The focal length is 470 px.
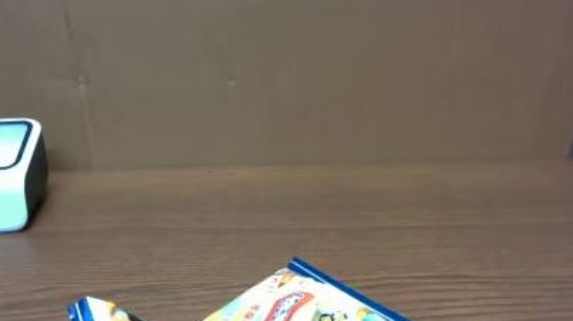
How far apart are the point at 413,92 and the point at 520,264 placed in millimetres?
273

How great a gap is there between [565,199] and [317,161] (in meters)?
0.30

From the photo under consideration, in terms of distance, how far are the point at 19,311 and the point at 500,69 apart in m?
0.63

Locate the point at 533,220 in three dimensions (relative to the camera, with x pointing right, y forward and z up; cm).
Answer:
(26.7, 53.1, -6.6)

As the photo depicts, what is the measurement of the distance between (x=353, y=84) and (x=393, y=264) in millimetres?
272

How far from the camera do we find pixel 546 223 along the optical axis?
1.726 ft

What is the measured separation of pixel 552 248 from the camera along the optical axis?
0.48 metres

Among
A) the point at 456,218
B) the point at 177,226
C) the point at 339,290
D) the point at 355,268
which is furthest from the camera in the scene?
the point at 456,218

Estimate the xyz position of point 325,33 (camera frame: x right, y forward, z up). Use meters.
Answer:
(0.046, 0.597, 0.159)

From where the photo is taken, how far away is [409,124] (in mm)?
661

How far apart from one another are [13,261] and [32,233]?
52mm

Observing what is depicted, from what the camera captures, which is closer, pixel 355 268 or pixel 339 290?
pixel 339 290

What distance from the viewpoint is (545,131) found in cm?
69.1

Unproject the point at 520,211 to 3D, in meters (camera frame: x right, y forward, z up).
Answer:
(0.261, 0.548, -0.059)

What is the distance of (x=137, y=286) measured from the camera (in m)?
0.39

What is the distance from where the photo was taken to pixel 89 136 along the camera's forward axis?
1.989 feet

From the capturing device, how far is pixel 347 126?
0.65 metres

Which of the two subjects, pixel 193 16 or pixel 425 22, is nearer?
pixel 193 16

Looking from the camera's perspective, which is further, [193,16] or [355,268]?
[193,16]

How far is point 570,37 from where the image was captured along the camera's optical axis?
0.64 meters

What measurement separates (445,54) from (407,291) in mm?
348

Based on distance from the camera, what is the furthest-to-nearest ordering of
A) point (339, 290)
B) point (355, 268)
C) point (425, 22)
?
point (425, 22) → point (355, 268) → point (339, 290)

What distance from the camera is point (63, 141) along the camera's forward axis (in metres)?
0.60
